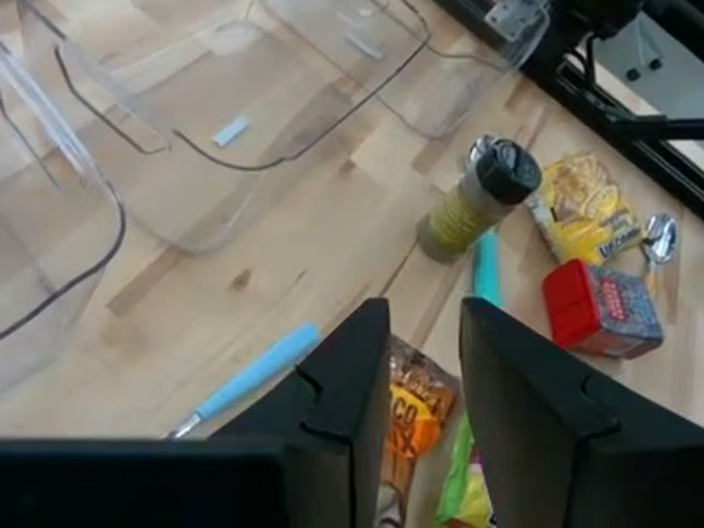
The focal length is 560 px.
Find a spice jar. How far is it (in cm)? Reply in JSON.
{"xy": [500, 180], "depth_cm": 38.4}
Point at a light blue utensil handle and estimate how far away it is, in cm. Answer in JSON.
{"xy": [251, 379], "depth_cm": 32.4}
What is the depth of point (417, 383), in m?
0.378
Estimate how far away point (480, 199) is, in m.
0.399
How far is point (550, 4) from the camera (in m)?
0.651
